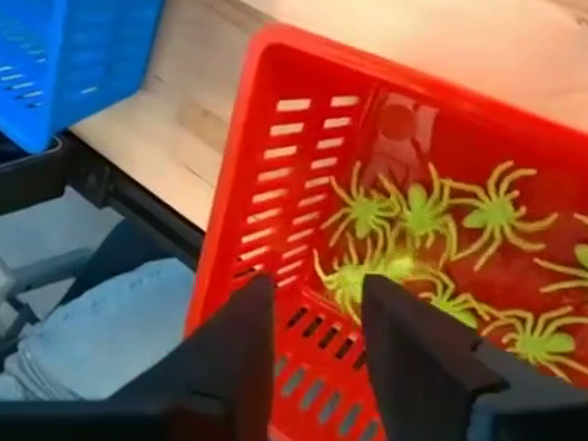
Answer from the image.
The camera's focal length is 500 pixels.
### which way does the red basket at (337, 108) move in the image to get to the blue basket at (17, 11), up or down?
up

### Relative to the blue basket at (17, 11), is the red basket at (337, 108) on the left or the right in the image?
right

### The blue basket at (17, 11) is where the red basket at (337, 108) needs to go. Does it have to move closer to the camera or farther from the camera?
farther

